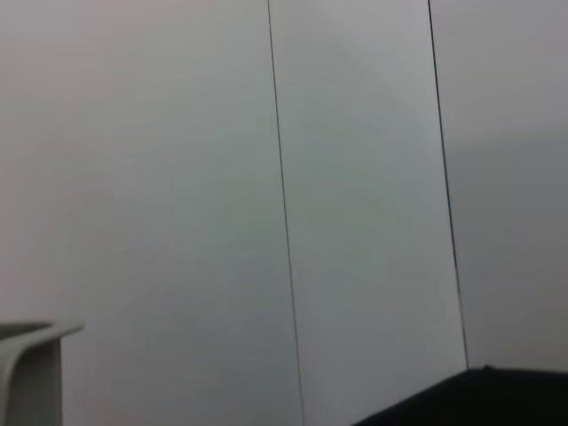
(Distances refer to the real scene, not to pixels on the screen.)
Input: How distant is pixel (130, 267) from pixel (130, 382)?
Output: 9.0cm.
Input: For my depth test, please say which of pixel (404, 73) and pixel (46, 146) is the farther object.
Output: Pixel (404, 73).
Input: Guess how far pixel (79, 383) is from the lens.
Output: 39.8cm.
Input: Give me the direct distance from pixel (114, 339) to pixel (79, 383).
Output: 4.0cm.
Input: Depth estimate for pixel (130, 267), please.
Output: 44.2cm.
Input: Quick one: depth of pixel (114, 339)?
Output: 42.2cm.
